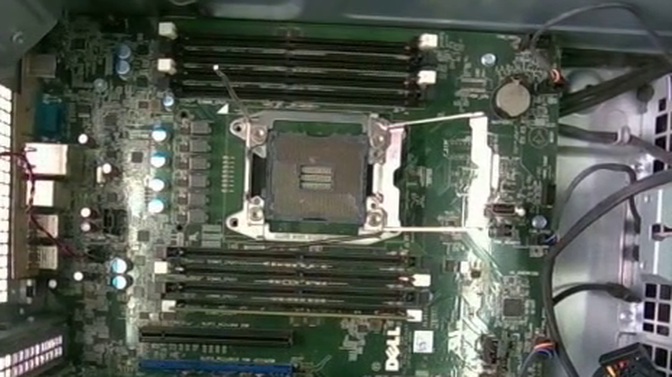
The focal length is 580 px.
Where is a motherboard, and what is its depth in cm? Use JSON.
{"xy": [298, 210], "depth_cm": 33.8}
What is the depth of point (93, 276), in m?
0.340
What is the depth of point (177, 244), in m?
0.340
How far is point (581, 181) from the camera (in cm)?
35.4
